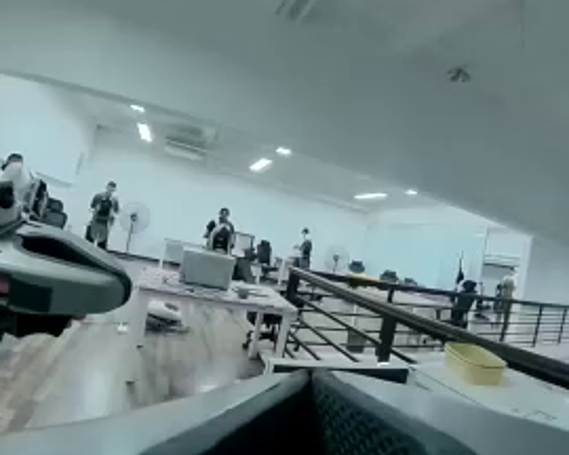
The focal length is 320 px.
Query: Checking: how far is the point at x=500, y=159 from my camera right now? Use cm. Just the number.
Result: 350.6
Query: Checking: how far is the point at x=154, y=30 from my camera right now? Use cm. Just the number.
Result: 260.0
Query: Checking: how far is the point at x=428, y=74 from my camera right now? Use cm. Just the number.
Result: 316.2
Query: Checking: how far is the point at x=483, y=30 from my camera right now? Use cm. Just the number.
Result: 230.3
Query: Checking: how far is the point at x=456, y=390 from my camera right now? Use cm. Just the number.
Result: 60.8
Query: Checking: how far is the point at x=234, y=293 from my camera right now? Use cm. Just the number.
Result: 268.4
